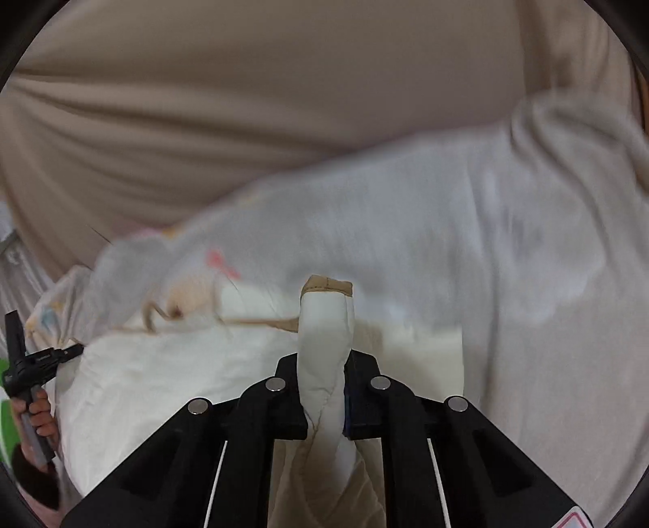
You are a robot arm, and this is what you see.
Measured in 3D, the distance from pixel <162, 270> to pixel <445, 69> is 57.0 cm.
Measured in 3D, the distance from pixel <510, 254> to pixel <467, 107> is 25.8 cm.
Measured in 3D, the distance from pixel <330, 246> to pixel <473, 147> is 24.2 cm.
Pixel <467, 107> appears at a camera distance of 27.8 cm.
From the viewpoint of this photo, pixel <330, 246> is 26.2 cm away.
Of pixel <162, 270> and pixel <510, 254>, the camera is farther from pixel <162, 270>.
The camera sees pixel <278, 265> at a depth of 26.5 cm.
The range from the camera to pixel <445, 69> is 23.6 cm.
